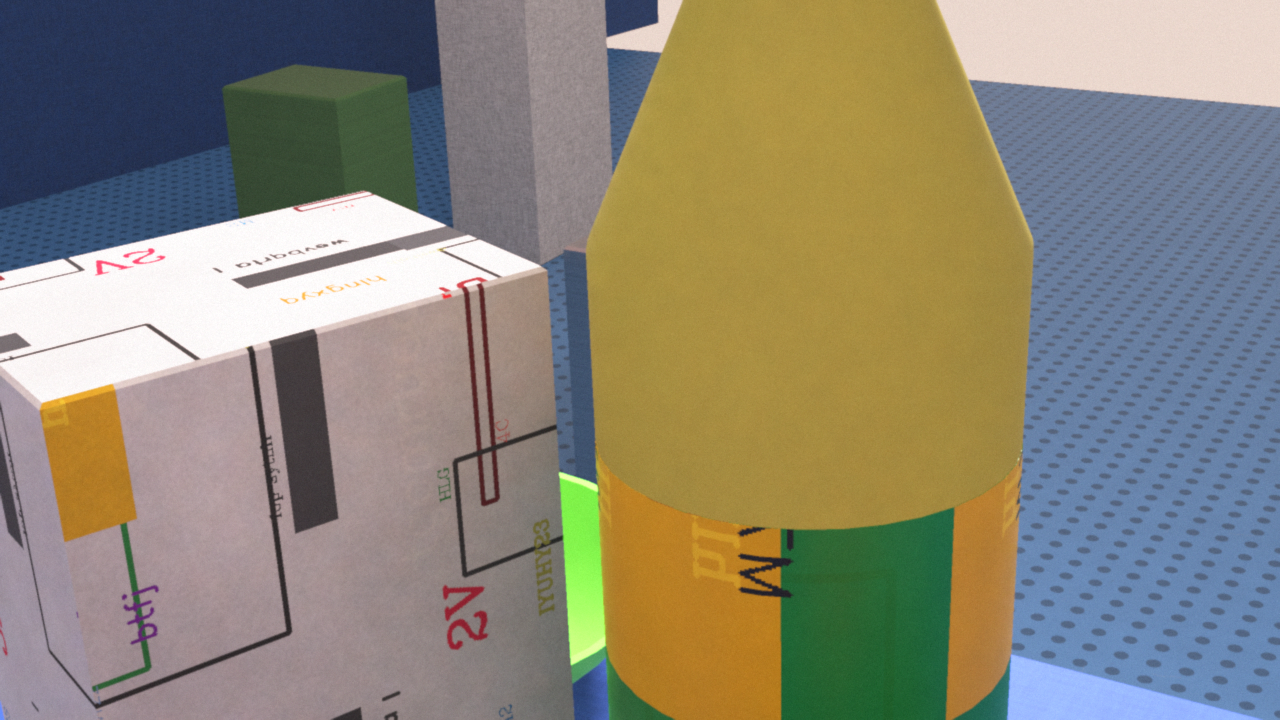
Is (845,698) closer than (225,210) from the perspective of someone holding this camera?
Yes

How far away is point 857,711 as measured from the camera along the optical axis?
277 millimetres

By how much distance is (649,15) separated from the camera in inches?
213.72

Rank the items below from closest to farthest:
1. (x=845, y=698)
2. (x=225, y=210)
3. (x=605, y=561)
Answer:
1. (x=845, y=698)
2. (x=605, y=561)
3. (x=225, y=210)

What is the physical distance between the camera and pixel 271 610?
278 mm

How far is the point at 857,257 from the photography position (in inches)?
9.87

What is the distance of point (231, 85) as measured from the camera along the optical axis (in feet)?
8.66

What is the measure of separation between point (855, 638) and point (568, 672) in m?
0.07

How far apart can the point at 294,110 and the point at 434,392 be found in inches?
93.63

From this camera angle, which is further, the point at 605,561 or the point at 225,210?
the point at 225,210

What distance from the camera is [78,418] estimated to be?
248 mm

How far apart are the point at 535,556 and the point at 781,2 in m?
0.12

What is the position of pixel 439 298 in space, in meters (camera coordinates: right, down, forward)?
(-0.034, -0.010, 0.281)

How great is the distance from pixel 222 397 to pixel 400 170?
247.0 centimetres

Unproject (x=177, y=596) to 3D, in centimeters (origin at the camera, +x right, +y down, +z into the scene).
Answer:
(-7.4, 3.8, 26.6)

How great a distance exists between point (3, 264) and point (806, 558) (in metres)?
3.39

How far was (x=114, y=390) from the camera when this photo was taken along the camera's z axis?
25.0 centimetres

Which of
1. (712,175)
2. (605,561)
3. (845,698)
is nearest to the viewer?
(712,175)

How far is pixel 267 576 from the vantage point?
0.905ft

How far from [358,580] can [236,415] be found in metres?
0.04

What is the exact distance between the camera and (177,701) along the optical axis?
0.892 ft

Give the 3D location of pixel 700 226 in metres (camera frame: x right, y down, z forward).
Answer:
(0.009, -0.021, 0.256)

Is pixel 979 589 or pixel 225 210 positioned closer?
pixel 979 589
